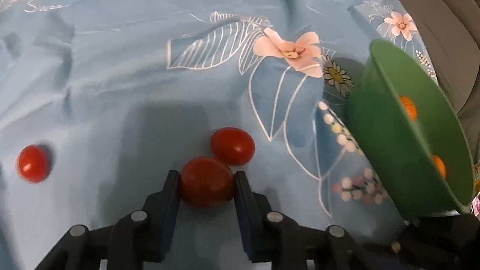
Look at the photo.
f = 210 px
Grasp planning: width of the dark red cherry tomato at <232, 146>?
A) 30 millimeters
B) 20 millimeters
C) 44 millimeters
Answer: A
how far is it the green bowl at <377, 107> to the cherry tomatoe at <32, 162>
A) 252 millimeters
B) 163 millimeters
Answer: A
The blue flowered cloth at <102, 55> and the cherry tomatoe at <32, 162>: which is further from the camera?
A) the cherry tomatoe
B) the blue flowered cloth
Answer: B
